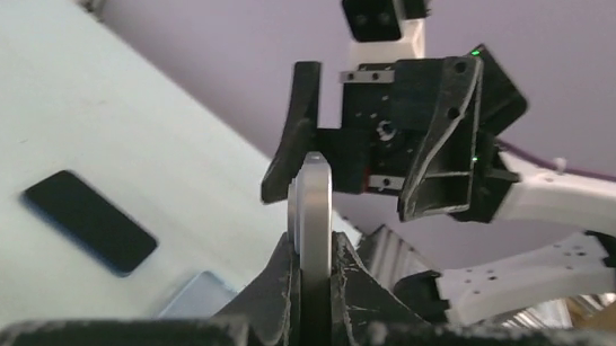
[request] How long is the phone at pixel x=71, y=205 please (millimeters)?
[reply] 145 mm.
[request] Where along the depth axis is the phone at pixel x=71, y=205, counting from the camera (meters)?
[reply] Close to 0.503 m.
